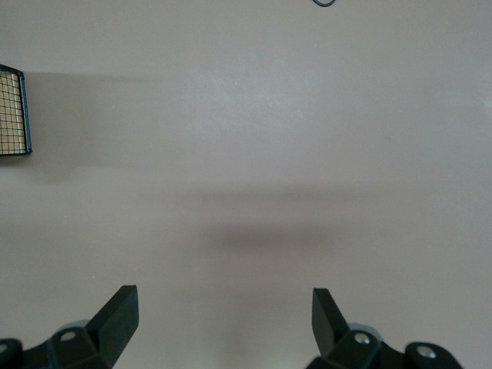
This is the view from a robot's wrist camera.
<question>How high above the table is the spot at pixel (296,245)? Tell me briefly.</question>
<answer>Measured up from the table, the spot at pixel (296,245) is at 0.000 m.</answer>
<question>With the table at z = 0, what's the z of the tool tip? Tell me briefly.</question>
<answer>The fingertips are 0.428 m off the table.</answer>
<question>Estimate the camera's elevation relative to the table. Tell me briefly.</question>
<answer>The camera is 0.581 m above the table.</answer>
